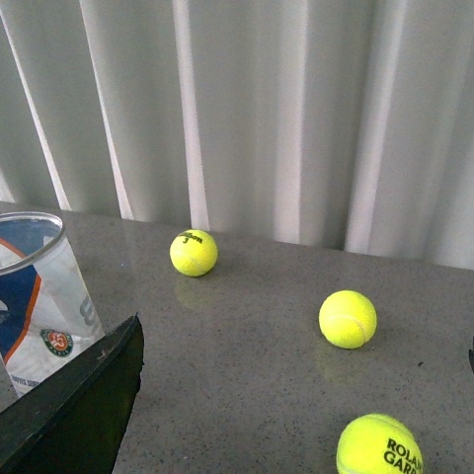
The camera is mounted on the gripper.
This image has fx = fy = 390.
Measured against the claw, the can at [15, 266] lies left.
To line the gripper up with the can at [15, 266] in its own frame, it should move 0.177m left and 0.074m down.
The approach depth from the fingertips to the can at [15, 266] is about 0.139m.
